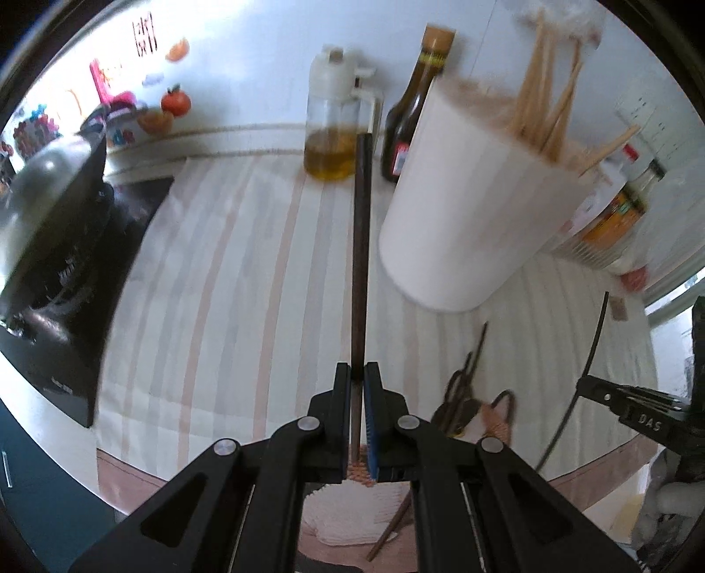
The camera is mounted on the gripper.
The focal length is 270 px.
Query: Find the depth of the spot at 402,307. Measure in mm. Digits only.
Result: 293
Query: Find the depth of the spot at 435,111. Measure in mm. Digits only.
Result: 133
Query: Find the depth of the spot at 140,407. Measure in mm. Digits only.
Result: 213
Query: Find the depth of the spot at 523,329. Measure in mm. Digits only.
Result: 301
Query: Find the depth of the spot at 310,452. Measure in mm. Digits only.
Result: 66
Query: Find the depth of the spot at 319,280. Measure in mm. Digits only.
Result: 296
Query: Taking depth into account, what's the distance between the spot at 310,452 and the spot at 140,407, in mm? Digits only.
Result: 282
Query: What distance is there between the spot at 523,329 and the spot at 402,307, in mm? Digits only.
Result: 169
